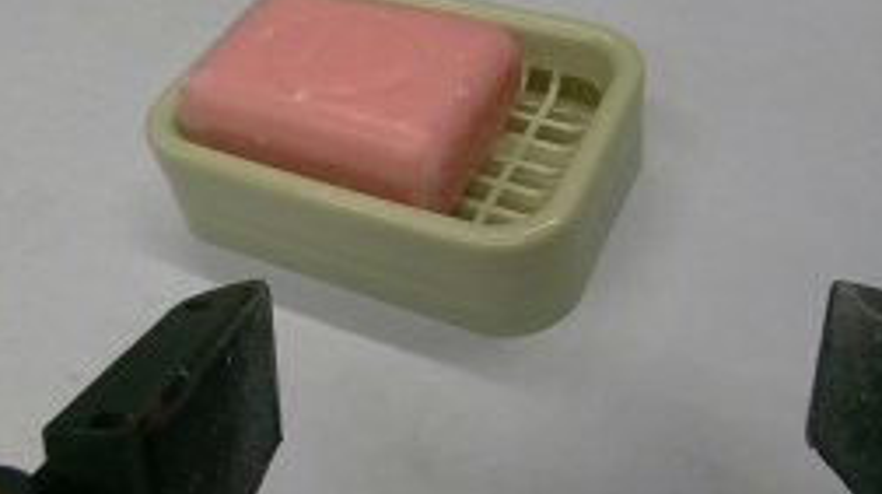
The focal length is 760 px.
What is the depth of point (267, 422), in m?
0.101
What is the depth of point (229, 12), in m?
0.285
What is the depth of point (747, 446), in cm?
16.8
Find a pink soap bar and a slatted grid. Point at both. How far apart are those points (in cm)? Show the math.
Pink soap bar: at (351, 89), depth ~ 18.4 cm
Slatted grid: at (512, 187), depth ~ 19.7 cm
Gap across the image ~ 4.5 cm
Depth gap = 19.7 - 18.4 = 1.3 cm
Distance = sqrt(gap across the image**2 + depth gap**2) = sqrt(4.5**2 + 1.3**2) = 4.7 cm
